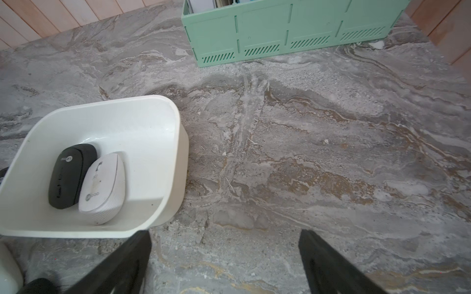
Q: What left-right shift would put the TCP in line with the white storage box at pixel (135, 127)?
A: Left: 15.9 cm
Q: Check whether the black mouse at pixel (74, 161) sits less than 67 cm away from the jaw tips.
A: Yes
Q: How far is the white storage box in front of your fingers, counting only the direction they point?
A: Roughly 20.4 cm
